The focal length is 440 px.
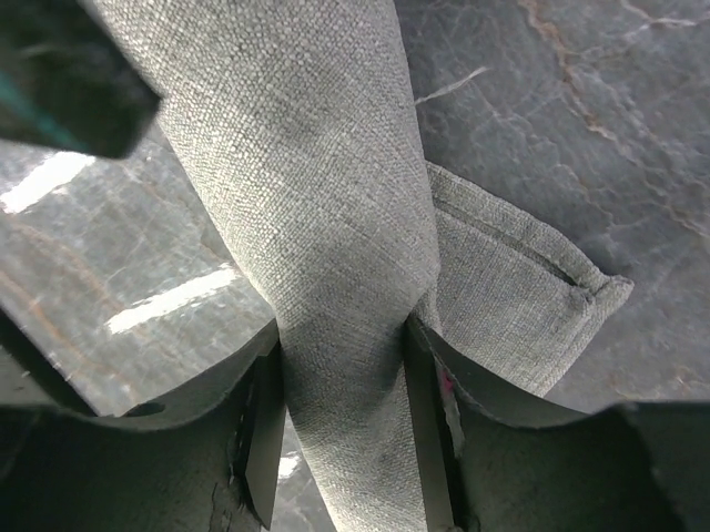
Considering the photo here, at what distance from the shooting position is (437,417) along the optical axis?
0.300 feet

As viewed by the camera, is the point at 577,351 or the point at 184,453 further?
the point at 577,351

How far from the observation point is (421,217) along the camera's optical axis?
0.117 meters

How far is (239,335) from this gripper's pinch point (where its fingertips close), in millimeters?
53

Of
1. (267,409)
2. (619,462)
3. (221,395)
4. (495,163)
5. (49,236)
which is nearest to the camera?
(619,462)

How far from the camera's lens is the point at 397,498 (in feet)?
0.463

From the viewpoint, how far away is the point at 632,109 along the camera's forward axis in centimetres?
11.0

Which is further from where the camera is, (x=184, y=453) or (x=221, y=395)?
(x=221, y=395)

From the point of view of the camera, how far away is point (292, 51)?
3.60 inches

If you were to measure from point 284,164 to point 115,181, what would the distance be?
90 mm

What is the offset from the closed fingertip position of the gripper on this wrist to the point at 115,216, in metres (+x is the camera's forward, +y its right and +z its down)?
(0.015, -0.088, -0.040)

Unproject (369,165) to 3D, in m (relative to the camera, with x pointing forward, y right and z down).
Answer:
(0.105, 0.004, -0.025)

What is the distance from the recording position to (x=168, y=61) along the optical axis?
88mm

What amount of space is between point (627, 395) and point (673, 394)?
1.4cm

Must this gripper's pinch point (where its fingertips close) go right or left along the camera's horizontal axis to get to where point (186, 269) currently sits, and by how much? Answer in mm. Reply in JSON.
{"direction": "left", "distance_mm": 62}

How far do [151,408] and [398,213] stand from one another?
0.234 ft

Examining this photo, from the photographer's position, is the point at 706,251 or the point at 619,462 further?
the point at 706,251

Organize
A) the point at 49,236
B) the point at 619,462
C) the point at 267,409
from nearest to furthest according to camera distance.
the point at 619,462 < the point at 267,409 < the point at 49,236

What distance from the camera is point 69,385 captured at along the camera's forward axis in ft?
0.726

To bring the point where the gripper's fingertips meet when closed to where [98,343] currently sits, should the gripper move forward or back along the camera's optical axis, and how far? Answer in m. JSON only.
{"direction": "forward", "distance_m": 0.051}

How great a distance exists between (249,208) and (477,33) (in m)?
0.073

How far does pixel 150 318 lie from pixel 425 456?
0.435 ft

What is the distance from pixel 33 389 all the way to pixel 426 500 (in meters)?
0.225

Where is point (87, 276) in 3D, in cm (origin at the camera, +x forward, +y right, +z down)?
(18.2, -11.2, 0.4)

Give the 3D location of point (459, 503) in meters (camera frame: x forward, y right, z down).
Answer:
(0.075, 0.019, 0.041)

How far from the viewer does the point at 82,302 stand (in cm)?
19.0

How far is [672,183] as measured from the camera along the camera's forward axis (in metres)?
0.115
